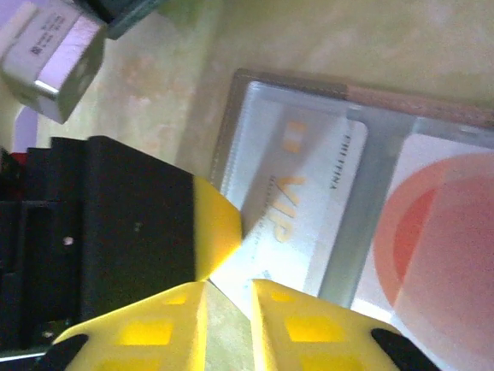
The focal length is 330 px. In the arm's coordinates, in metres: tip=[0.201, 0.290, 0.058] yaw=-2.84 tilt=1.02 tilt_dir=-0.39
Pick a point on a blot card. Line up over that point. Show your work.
Blot card: at (443, 252)
Where the gripper would land: (326, 275)
Offset right in the picture ≈ 0.039 m
Offset up in the picture ≈ 0.011 m
Picture right, in the arm's axes = (cos(yaw), sin(yaw)) = (cos(-2.84), sin(-2.84)) = (-0.955, -0.297)
Picture up, in the arm's axes = (-sin(yaw), cos(yaw)) = (0.297, -0.955)
Move = offset right · picture right + offset up · picture up = 0.039 · (-0.955, -0.297) + 0.011 · (0.297, -0.955) = (-0.034, -0.022) m
Goal = tip + move = (0.201, 0.290) + (-0.034, -0.022) = (0.167, 0.268) m
Distance to move = √((-0.034)² + (-0.022)²) = 0.040 m
Lined up already (within 0.02 m)? 0.040 ≥ 0.02, so no
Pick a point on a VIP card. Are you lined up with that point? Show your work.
VIP card: at (306, 192)
Where the gripper would land: (326, 275)
Offset right in the picture ≈ -0.006 m
Offset up in the picture ≈ 0.030 m
Picture right, in the arm's axes = (cos(yaw), sin(yaw)) = (cos(-2.84), sin(-2.84)) = (-0.955, -0.297)
Picture up, in the arm's axes = (-sin(yaw), cos(yaw)) = (0.297, -0.955)
Move = offset right · picture right + offset up · picture up = -0.006 · (-0.955, -0.297) + 0.030 · (0.297, -0.955) = (0.015, -0.027) m
Goal = tip + move = (0.201, 0.290) + (0.015, -0.027) = (0.216, 0.263) m
Distance to move = √(0.015² + (-0.027)²) = 0.031 m
Lined up (within 0.02 m)? 0.031 ≥ 0.02, so no
